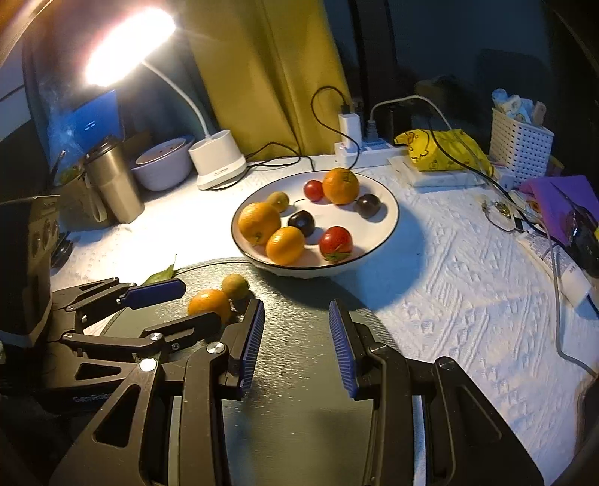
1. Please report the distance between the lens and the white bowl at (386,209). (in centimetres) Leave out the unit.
23.7
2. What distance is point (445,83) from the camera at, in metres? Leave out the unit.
0.347
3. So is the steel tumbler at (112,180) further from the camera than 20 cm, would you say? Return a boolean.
true
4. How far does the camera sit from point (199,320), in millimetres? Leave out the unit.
137
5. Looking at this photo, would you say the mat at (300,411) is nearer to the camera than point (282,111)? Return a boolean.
true
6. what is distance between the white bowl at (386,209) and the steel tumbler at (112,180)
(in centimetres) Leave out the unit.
43.3
